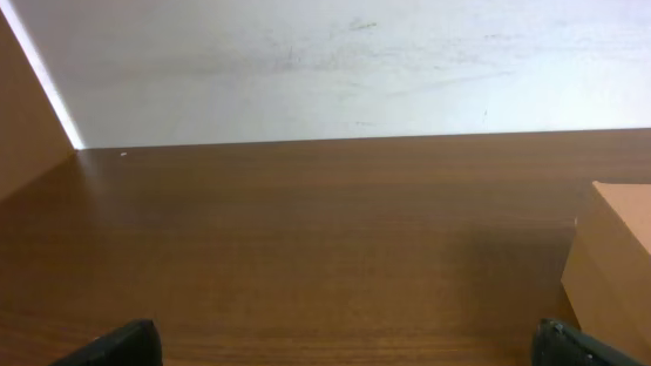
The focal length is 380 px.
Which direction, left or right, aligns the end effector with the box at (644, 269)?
My answer: right.
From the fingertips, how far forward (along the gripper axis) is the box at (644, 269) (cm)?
About 10.2cm, forward only.
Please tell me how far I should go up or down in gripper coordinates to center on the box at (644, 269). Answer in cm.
It's 5.4cm down.
